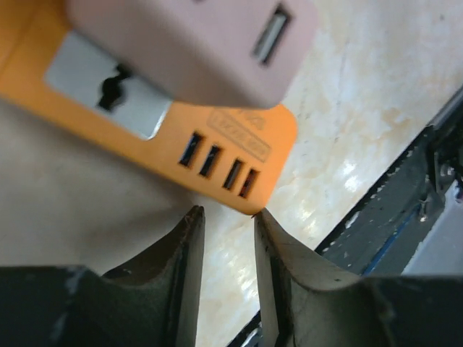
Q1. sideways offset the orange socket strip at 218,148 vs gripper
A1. left: 4mm

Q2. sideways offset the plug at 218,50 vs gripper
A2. left: 2mm

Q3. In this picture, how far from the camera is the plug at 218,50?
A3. 57mm

